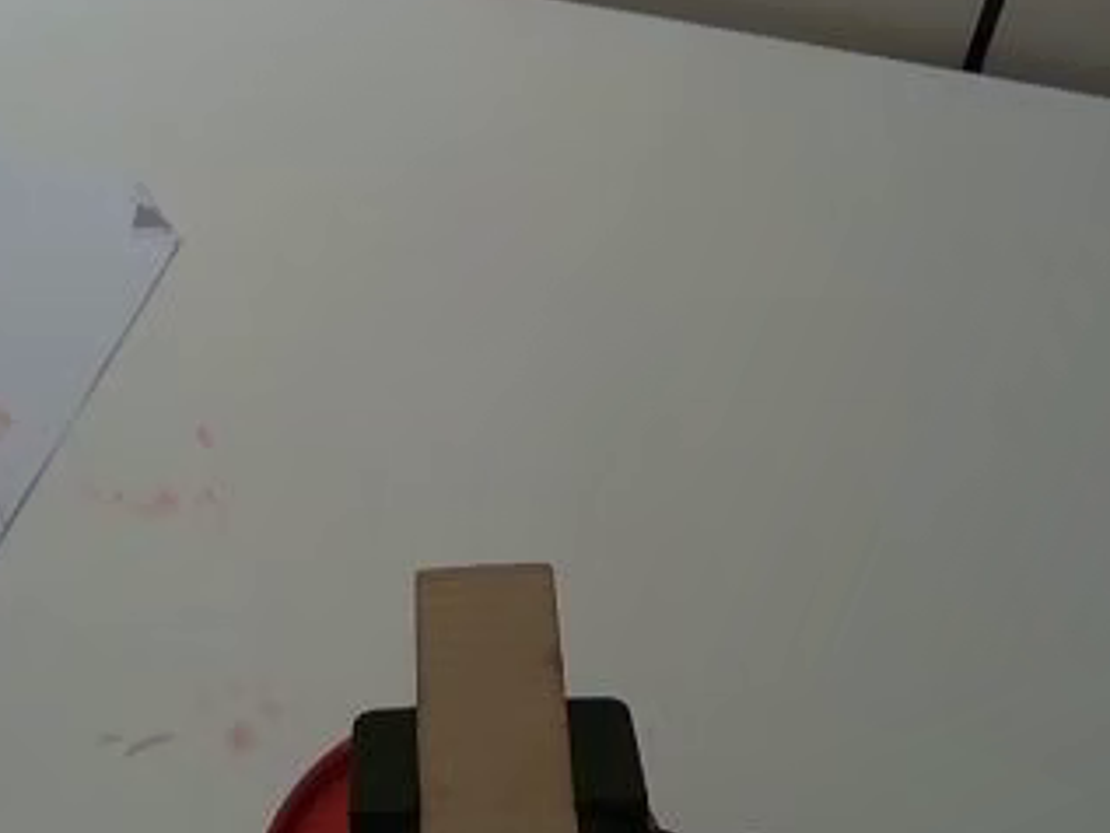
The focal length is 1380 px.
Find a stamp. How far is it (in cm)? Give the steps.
Location: (495, 761)
Endpoints: (416, 794), (570, 788)
Apparent size = √((570 - 416)² + (794 - 788)²) = 154 px
Real size ≈ 1.7 cm
Distance = focal length × real size / apparent size = 1380 × 1.7 / 154 = 15.2 cm
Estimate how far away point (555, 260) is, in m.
0.312
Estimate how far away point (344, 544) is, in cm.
26.2
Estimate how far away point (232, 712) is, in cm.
23.7
